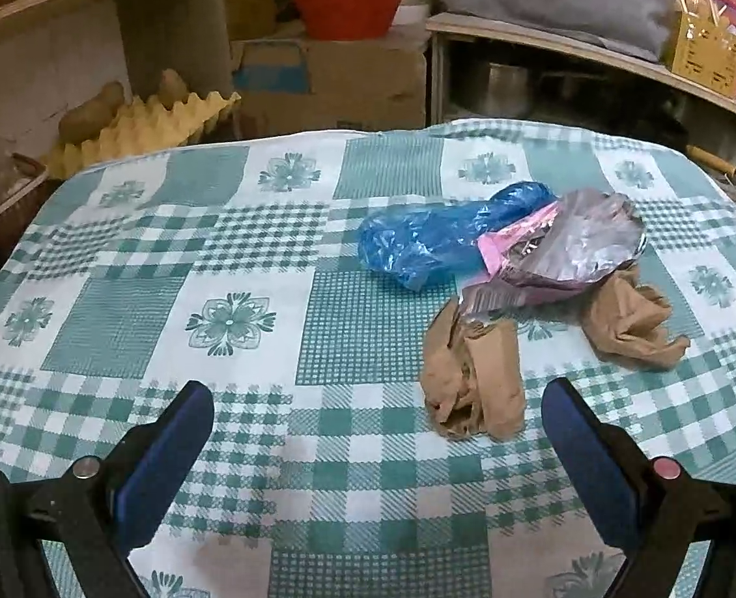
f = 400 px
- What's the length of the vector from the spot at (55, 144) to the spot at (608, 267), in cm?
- ~81.0 centimetres
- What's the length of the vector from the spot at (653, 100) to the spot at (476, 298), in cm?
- ~94.1 centimetres
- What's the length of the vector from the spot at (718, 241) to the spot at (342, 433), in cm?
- ~33.9 centimetres
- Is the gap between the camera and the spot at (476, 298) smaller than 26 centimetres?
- yes
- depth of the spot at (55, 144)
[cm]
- ~52.2 centimetres
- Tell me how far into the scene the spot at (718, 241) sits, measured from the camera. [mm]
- ~247 millimetres
